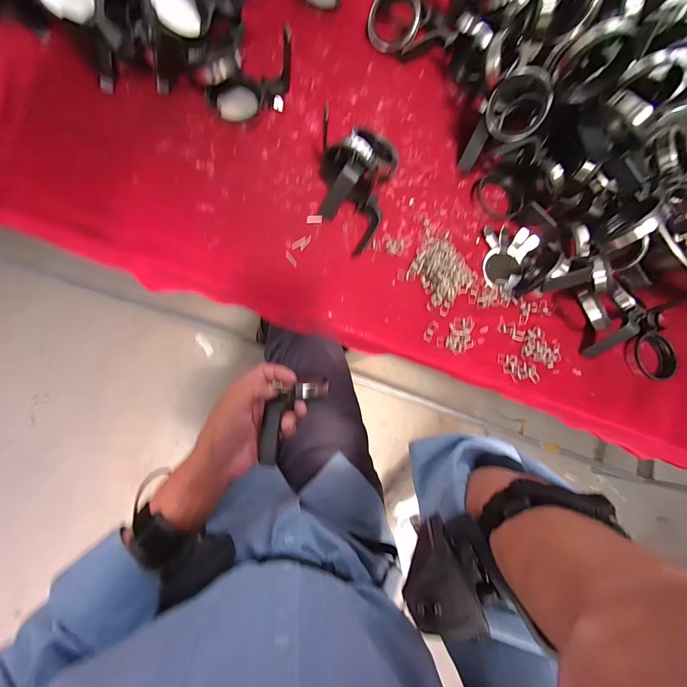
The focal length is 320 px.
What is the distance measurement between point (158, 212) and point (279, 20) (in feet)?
1.08

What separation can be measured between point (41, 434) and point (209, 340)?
0.50 metres

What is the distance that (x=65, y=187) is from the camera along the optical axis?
36.0cm

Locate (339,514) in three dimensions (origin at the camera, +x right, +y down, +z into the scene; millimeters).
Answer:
(-6, 243, 452)

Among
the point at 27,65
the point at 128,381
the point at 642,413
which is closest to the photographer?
the point at 27,65

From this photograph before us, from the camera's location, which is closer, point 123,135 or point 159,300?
point 123,135

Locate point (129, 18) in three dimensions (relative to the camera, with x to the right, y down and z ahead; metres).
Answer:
(-0.243, -0.370, 0.362)

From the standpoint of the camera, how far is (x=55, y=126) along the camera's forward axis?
14.22 inches

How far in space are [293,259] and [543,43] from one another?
412 mm

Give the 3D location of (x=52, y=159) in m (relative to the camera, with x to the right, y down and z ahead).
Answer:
(-0.326, -0.207, 0.356)

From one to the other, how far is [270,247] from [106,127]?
0.769ft

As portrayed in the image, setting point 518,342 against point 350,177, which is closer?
point 350,177

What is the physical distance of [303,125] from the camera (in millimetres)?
434

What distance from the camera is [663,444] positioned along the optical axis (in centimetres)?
49.6

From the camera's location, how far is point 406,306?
0.42 m

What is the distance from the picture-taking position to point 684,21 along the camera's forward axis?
0.39m

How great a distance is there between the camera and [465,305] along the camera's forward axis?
1.443 feet

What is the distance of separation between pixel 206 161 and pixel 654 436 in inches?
29.82

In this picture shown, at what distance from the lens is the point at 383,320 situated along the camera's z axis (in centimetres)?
41.5

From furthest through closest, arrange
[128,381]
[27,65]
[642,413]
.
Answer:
1. [128,381]
2. [642,413]
3. [27,65]

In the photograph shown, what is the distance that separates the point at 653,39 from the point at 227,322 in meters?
1.04

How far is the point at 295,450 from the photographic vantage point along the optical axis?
0.48 m

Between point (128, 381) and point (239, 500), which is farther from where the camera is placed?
point (128, 381)
